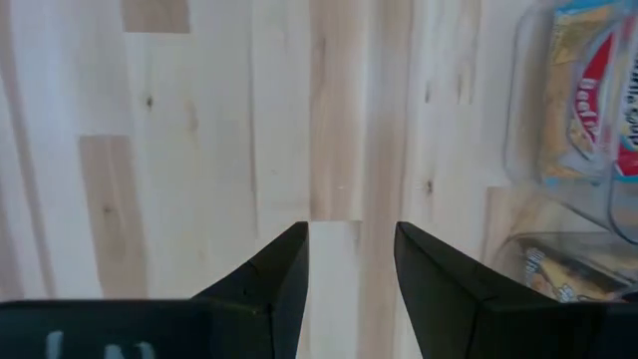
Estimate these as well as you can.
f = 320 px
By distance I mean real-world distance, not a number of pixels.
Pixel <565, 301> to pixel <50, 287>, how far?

approx. 41.6 centimetres

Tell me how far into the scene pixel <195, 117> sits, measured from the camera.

approx. 24.4 centimetres

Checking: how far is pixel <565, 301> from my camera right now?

approx. 25.0 centimetres

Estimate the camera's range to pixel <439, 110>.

approx. 25.9 centimetres

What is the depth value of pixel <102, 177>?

approx. 24.6 centimetres

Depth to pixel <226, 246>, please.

approx. 26.6 centimetres

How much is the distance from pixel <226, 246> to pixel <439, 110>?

approx. 20.8 centimetres

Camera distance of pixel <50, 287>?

approx. 25.9 centimetres

